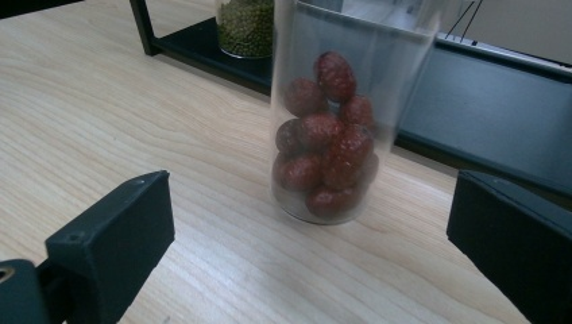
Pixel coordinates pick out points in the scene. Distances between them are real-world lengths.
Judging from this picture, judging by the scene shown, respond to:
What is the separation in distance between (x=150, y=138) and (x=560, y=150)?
0.29 meters

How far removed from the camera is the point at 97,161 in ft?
0.61

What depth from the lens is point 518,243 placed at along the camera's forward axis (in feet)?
0.22

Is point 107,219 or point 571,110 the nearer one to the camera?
point 107,219

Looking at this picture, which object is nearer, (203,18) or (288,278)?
(288,278)

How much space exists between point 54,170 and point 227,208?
0.11 metres

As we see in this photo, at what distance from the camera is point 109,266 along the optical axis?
2.38 inches

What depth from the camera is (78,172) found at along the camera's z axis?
17.9 centimetres

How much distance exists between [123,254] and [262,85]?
202 millimetres

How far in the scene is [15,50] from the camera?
0.29 metres

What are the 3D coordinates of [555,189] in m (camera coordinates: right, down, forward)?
(0.162, 0.017, 0.175)

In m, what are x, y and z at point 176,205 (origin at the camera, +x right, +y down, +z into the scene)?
(-0.062, 0.025, 0.166)

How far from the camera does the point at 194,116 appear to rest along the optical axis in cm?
22.6

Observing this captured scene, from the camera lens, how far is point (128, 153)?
0.635ft

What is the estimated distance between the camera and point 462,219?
85 millimetres

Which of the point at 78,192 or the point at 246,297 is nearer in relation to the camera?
the point at 246,297

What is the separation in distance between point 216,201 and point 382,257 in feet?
0.31

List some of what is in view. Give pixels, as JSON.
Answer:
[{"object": "clear jar", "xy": [337, 114]}]
